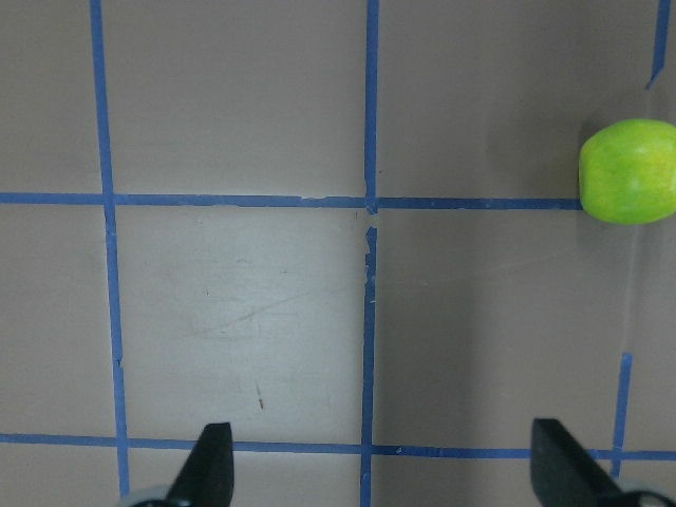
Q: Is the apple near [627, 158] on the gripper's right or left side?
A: Pretty sure it's right.
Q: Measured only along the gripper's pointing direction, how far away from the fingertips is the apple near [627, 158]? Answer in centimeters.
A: That'd be 22.4 cm.
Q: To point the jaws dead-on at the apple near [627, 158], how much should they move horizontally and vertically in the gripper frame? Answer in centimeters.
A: Move 20.2 cm to the right and 10.6 cm up.
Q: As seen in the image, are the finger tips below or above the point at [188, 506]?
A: The finger tips appear above the point at [188, 506] in the image.
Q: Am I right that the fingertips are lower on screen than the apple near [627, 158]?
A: Yes.
